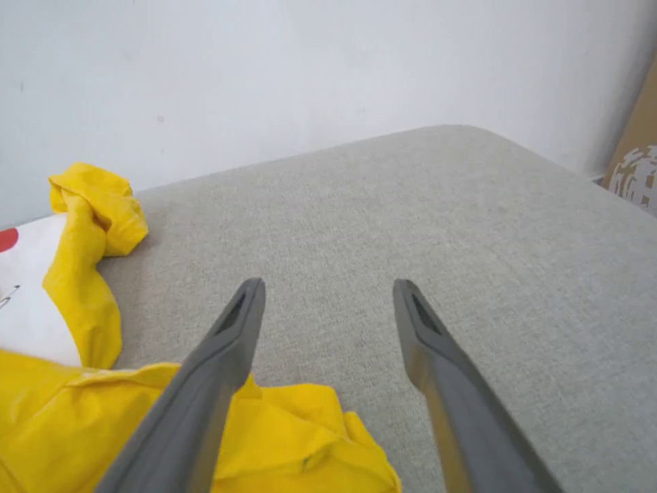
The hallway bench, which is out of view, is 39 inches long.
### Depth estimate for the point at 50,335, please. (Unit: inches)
7.0 inches

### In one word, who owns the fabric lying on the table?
Unknown

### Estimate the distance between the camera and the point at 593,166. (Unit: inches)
31.5 inches

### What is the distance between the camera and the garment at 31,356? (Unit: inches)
6.6 inches

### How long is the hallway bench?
The hallway bench is 39 inches long.

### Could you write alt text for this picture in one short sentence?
A two-fingered gripper hovers over a grey surface with bright fabric lying on its left side.

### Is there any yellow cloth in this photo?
Yes, on the left.

